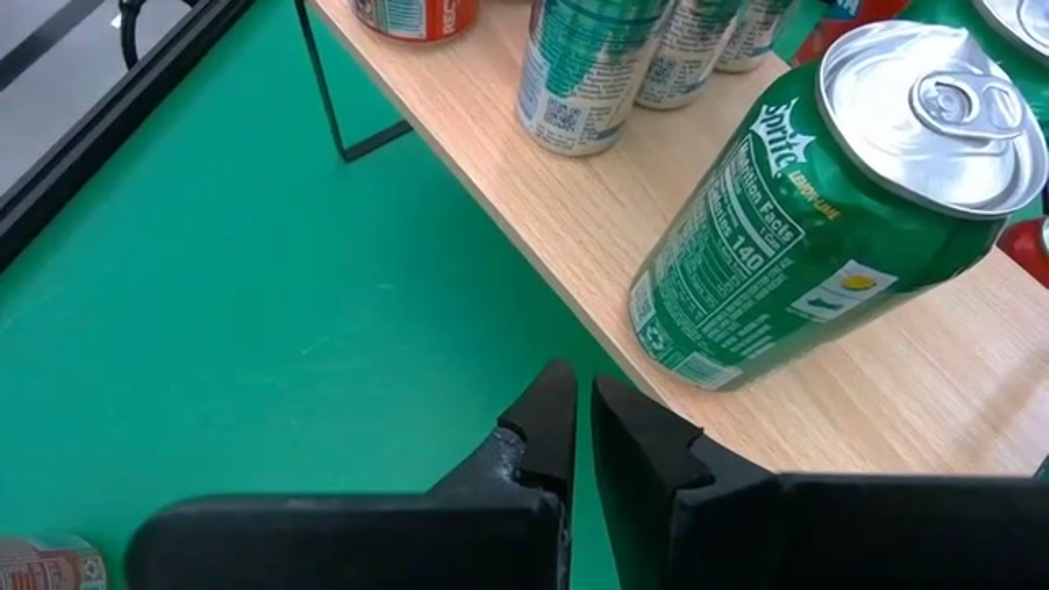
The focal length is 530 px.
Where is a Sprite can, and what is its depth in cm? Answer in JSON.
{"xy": [592, 35], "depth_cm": 18.9}
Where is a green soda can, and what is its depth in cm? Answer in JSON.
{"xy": [876, 171], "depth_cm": 10.6}
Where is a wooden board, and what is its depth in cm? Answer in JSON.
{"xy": [920, 395], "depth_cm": 22.5}
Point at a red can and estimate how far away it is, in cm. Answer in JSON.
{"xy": [435, 27], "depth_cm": 24.5}
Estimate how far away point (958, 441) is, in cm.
21.8
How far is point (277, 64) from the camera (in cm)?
42.3
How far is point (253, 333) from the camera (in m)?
0.337
